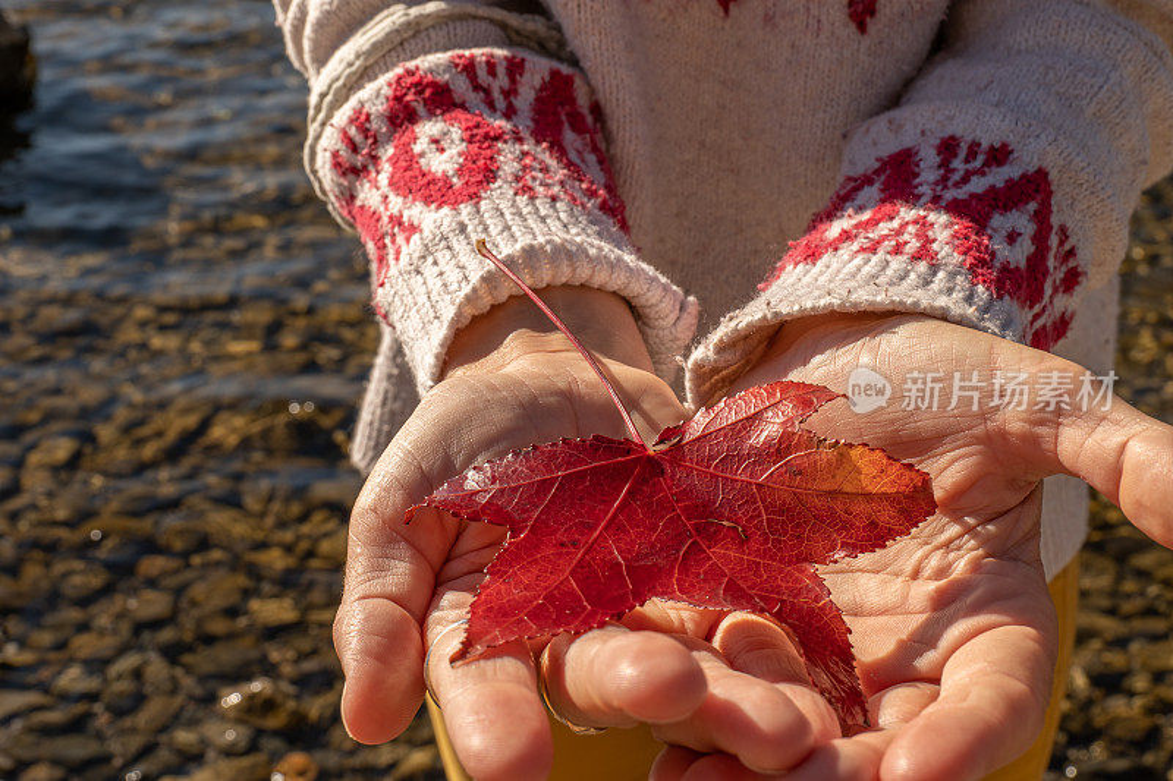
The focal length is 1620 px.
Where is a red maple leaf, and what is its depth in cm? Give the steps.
Position in the image: (689, 528)
Edges: (408, 515), (931, 510)
Apparent span = √((931 - 408)² + (515 - 510)²) = 523 px
Actual span ≈ 14.4 cm
Distance from the camera = focal length · actual span / apparent span = 1620 · 14.4 / 523 = 44.6 cm
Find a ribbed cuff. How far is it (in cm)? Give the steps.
Position in the image: (843, 296)
Edges: (691, 355), (1010, 302)
Apparent span = √((1010 - 691)² + (355 - 302)²) = 323 px
Actual span ≈ 9.9 cm
Distance from the camera = focal length · actual span / apparent span = 1620 · 9.9 / 323 = 49.7 cm
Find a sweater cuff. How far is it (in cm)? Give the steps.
Position in the image: (917, 257)
Edges: (691, 356), (1054, 216)
Apparent span = √((1054 - 691)² + (356 - 216)²) = 389 px
Actual span ≈ 12.3 cm
Distance from the camera = focal length · actual span / apparent span = 1620 · 12.3 / 389 = 51.2 cm
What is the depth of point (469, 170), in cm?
53.1
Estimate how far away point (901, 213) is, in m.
0.517
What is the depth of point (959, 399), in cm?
46.8
